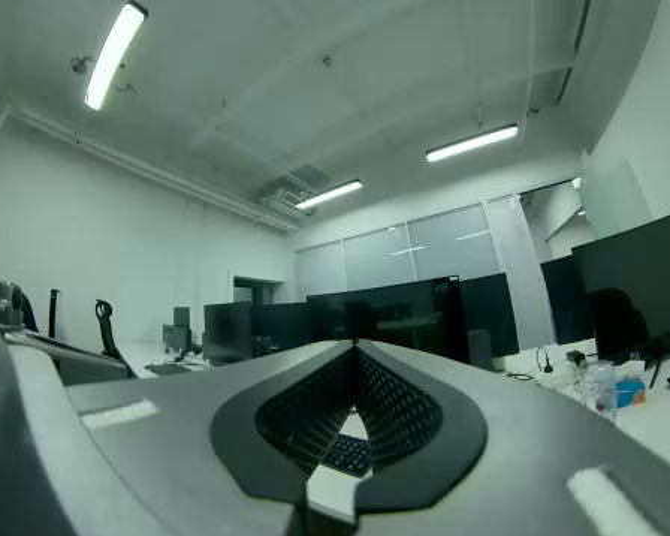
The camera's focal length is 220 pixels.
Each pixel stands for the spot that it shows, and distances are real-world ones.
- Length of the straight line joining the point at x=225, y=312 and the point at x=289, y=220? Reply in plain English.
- They're about 10.5 ft apart.
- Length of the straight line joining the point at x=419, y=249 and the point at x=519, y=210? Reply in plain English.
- They're about 4.8 ft apart.
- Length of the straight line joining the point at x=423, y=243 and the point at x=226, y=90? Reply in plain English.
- They're about 10.3 ft apart.
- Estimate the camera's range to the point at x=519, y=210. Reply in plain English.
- Around 7.5 ft.
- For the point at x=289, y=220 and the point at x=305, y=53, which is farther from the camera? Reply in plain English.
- The point at x=289, y=220 is deeper.
